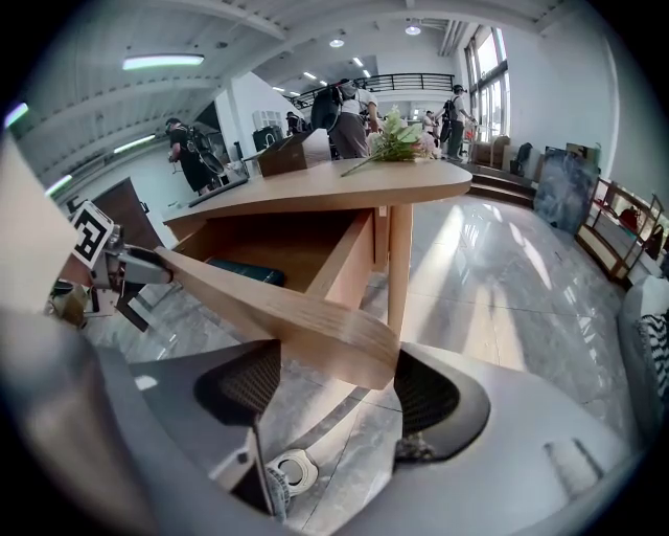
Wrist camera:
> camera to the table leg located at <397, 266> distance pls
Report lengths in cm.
23.7 centimeters
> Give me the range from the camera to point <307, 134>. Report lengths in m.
0.404 meters
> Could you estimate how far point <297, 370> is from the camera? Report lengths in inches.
16.1 inches
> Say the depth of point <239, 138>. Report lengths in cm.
252.0 centimeters
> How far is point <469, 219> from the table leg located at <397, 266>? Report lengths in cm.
122.4 centimeters
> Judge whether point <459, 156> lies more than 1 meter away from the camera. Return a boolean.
True
